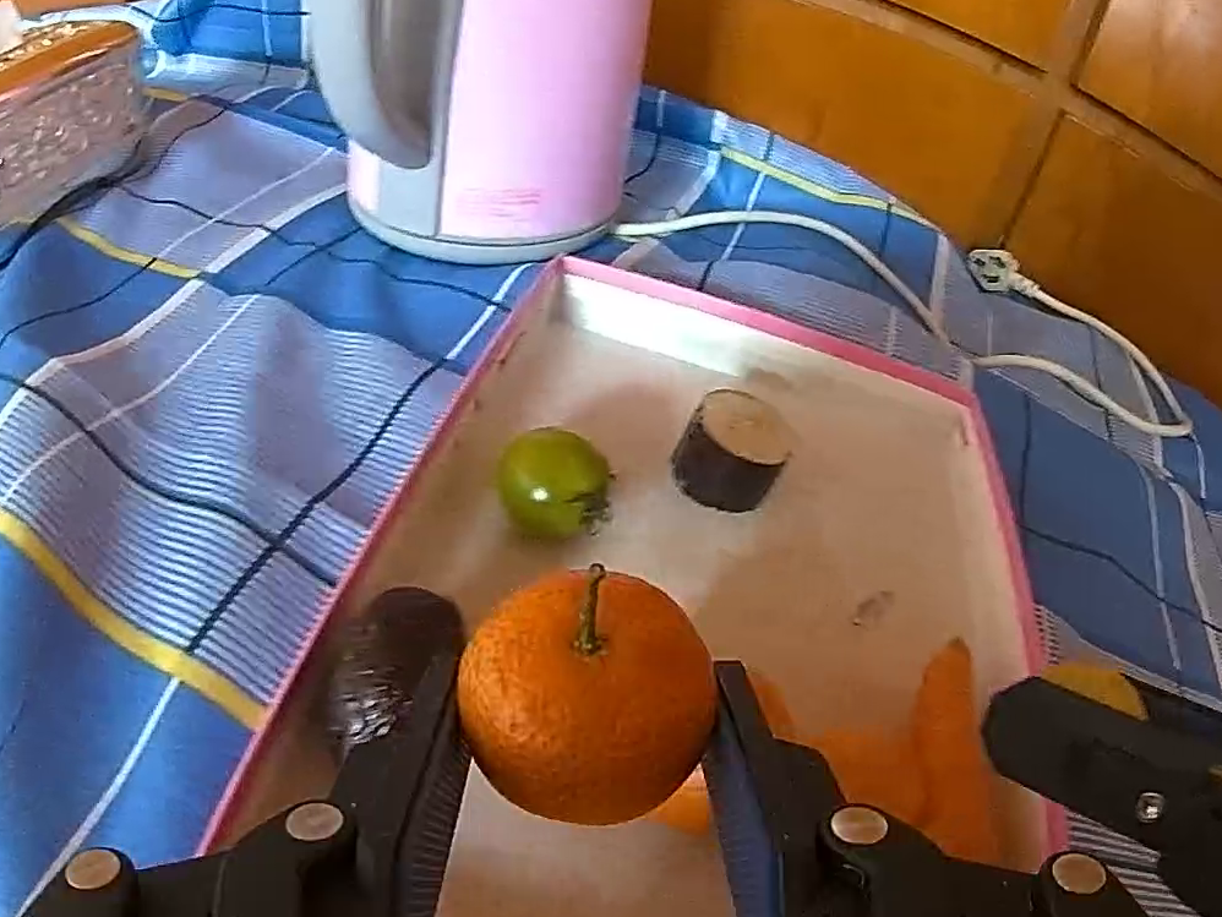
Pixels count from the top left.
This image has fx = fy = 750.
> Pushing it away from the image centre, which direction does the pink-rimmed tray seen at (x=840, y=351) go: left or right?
right
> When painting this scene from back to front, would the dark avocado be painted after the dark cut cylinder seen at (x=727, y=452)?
yes
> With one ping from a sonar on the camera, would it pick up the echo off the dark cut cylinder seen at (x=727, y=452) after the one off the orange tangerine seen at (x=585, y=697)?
yes
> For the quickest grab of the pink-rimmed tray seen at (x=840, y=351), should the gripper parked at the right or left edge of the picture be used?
right
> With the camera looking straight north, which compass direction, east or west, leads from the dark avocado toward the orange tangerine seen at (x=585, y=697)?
east
